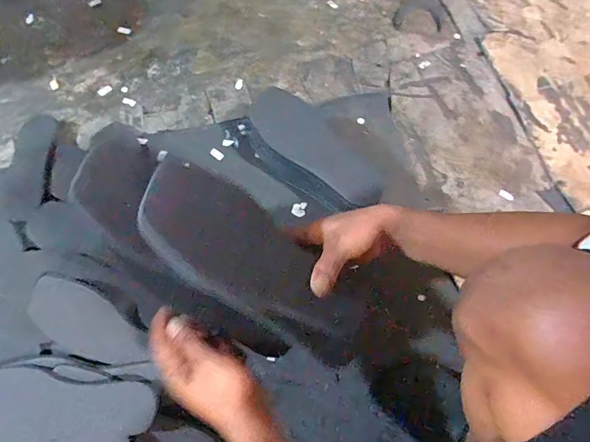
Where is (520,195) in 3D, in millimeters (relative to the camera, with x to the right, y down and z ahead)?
(405, -46, 687)

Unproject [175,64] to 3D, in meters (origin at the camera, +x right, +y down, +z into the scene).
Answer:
(-0.241, -0.316, 0.768)

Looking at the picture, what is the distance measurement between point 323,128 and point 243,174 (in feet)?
0.557

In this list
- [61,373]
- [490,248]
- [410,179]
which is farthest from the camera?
[410,179]

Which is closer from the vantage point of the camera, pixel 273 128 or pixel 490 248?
pixel 490 248

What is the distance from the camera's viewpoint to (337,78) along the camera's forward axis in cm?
76.0

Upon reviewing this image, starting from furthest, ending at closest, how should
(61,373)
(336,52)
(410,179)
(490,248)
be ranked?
(336,52) → (410,179) → (61,373) → (490,248)

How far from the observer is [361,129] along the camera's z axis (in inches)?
27.91

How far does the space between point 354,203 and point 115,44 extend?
58.1 cm

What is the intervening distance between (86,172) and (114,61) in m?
0.258

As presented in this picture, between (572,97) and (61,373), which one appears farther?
(572,97)

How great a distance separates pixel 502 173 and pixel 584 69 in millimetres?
296

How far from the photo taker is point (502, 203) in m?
0.675

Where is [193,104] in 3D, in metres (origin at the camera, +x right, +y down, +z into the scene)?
(-0.195, -0.224, 0.736)

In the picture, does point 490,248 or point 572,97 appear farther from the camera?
point 572,97

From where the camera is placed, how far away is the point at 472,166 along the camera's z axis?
0.700m

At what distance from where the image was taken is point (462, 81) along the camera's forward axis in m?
0.743

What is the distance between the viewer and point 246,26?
79.0cm

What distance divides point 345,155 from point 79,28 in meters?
0.618

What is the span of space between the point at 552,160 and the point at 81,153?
85.5 cm

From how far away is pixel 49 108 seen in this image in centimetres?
71.8

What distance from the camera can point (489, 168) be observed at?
0.698 metres

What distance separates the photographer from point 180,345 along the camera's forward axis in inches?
14.73
